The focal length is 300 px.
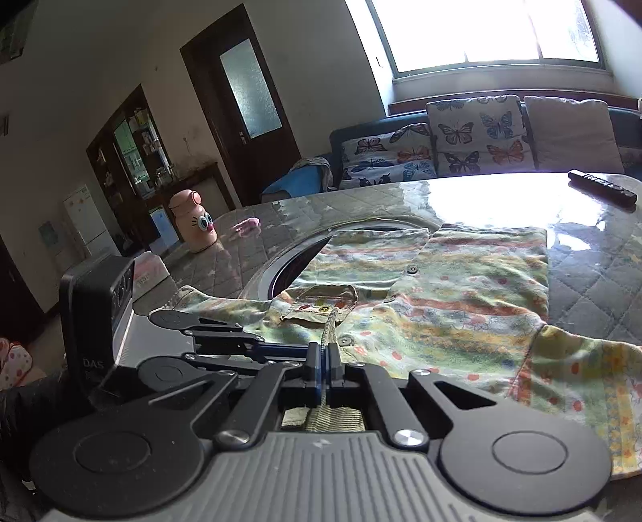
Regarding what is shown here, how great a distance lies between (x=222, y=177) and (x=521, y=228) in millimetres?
2929

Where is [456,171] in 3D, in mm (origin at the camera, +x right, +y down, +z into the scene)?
(802, -632, 1562)

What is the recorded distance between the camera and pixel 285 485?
42 mm

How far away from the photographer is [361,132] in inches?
73.92

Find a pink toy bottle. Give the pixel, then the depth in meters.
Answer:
(197, 221), 0.674 meters

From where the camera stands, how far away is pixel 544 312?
0.219 m

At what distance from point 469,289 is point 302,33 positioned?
229.3 cm

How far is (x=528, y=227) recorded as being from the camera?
12.84 inches

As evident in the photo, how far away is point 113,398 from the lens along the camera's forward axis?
0.157 metres

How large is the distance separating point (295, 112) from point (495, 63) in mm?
1802

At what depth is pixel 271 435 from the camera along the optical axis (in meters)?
0.056

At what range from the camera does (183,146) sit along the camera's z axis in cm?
276.3

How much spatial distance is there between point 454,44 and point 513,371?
2838 millimetres

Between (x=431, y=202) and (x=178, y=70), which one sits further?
(x=178, y=70)

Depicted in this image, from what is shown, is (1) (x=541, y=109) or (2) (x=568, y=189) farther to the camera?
(1) (x=541, y=109)

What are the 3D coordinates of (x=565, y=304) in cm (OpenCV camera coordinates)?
(24.4, 2.6, 22.2)

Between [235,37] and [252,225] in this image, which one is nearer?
[252,225]

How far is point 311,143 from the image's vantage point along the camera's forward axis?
2.210 meters
